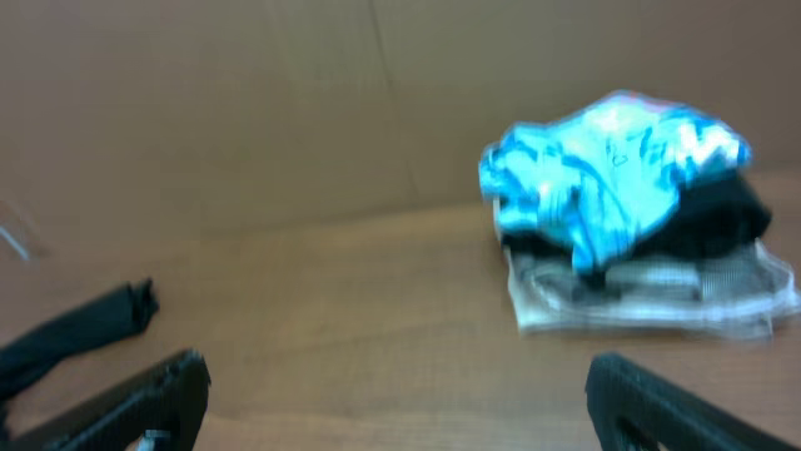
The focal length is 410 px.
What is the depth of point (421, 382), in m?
0.426
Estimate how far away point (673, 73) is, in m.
0.559
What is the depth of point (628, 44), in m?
0.544
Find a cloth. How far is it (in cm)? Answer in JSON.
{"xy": [585, 174], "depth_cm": 38.4}
